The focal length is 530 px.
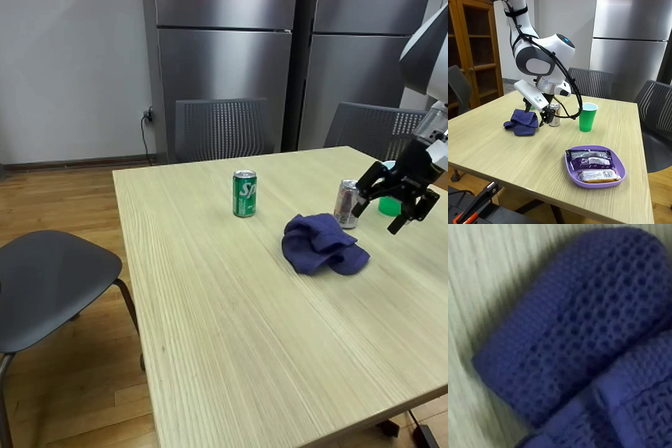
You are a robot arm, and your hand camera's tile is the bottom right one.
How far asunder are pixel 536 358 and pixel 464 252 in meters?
0.05

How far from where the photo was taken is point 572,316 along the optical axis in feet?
0.70

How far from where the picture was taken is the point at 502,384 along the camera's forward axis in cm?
20.9

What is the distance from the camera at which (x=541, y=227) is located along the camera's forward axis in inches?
8.79

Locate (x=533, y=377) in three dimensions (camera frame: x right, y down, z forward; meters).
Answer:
(-0.011, 0.017, 0.211)

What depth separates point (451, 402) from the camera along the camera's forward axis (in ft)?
0.71

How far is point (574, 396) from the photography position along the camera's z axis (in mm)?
215

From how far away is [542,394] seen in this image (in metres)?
0.21

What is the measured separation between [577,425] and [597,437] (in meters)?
0.01

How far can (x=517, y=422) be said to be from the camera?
9.36 inches

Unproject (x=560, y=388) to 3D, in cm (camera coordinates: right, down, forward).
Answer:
(0.0, 2.2, 21.6)

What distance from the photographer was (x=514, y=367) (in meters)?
0.21

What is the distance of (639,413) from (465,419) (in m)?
0.07

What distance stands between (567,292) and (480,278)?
35 millimetres

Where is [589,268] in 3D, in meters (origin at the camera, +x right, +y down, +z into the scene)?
(0.011, -0.026, 0.215)

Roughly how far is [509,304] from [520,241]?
0.084 ft

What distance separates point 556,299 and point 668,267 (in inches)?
1.75

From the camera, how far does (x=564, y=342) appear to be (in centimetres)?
21.3
